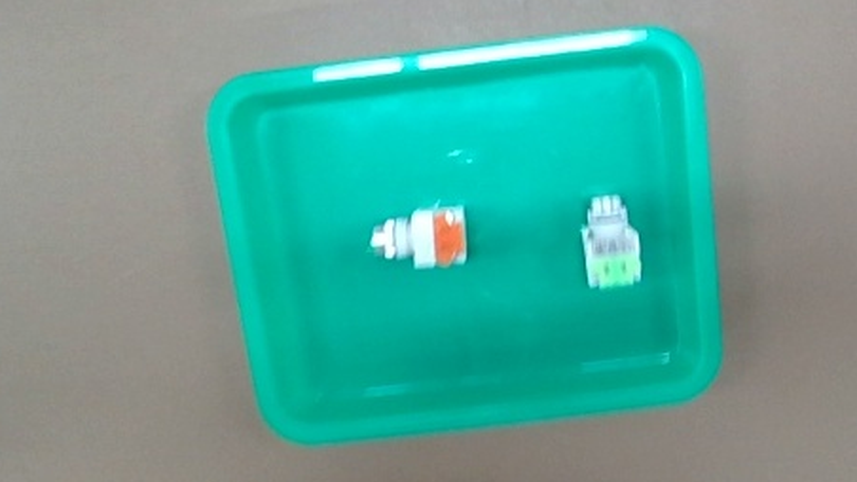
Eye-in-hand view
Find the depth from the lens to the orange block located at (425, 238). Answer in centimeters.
Somewhere near 50.8 cm.
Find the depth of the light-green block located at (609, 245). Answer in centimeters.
Somewhere near 50.5 cm.
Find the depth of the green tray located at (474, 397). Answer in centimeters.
Somewhere near 53.8 cm.
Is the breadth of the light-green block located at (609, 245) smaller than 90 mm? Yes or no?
yes
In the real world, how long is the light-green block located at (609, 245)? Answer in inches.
It's about 2.5 in long.
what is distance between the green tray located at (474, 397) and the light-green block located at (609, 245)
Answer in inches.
Around 5.9 in.
